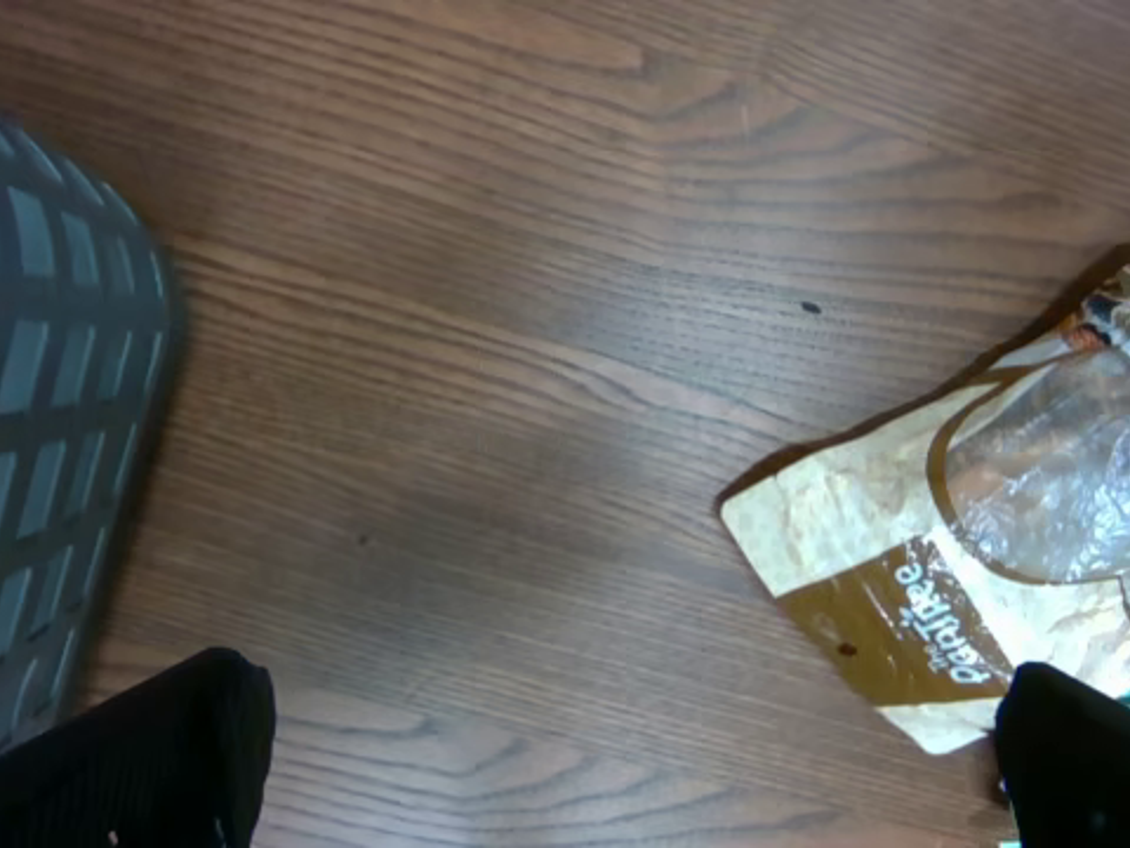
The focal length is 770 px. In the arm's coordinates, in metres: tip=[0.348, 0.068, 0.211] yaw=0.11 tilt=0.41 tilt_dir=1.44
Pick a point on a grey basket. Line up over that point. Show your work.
Grey basket: at (27, 297)
Spot straight below the gripper: (572, 479)
Gap right in the picture ≈ -0.135 m
Gap up in the picture ≈ 0.058 m
Picture right, in the arm's axes = (cos(yaw), sin(yaw)) = (cos(0.11), sin(0.11)) = (0.994, 0.110)
Picture up, in the arm's axes = (-sin(yaw), cos(yaw)) = (-0.110, 0.994)
Move = gap right × picture right + gap up × picture up = -0.135 × (0.994, 0.110) + 0.058 × (-0.110, 0.994) = (-0.141, 0.043) m
New position = tip + move = (0.348, 0.068) + (-0.141, 0.043) = (0.207, 0.111) m
Distance to move = √((-0.141)² + 0.043²) = 0.147 m
Lined up already (within 0.02 m)? 0.147 ≥ 0.02, so no
